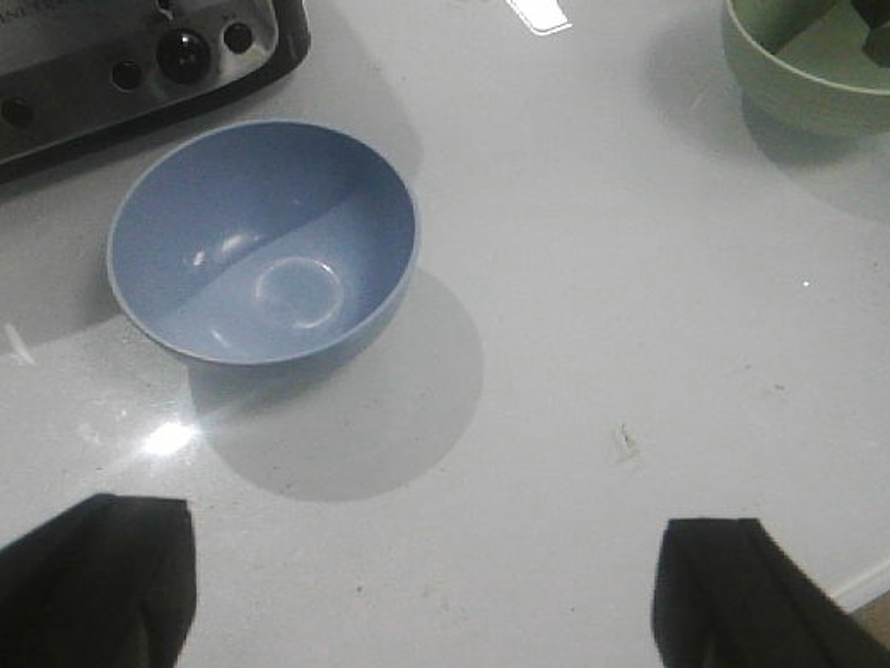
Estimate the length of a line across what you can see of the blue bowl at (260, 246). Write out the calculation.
Physical size ≈ 13.1 cm
Opposite edges: (108, 243), (414, 243)
Size in pixels = 414 - 108 = 306 px
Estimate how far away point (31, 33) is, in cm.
39.5
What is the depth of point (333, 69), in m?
0.500
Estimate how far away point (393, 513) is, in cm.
35.8
